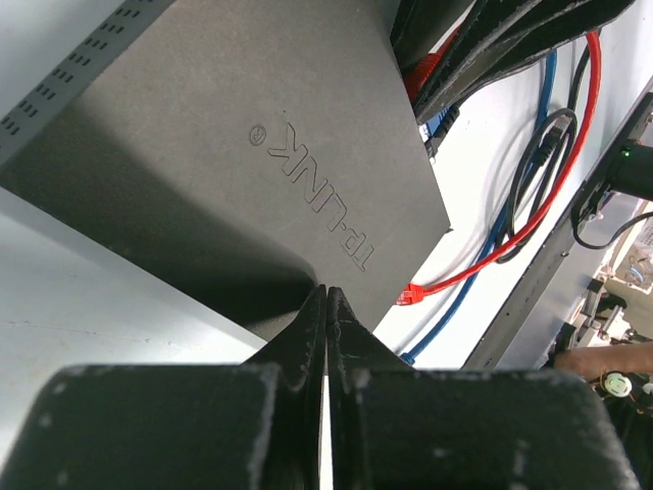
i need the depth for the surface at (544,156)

0.301 m

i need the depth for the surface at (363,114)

0.128 m

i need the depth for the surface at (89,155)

0.079 m

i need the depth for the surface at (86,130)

0.077 m

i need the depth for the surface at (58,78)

0.083 m

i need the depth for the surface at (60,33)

0.086 m

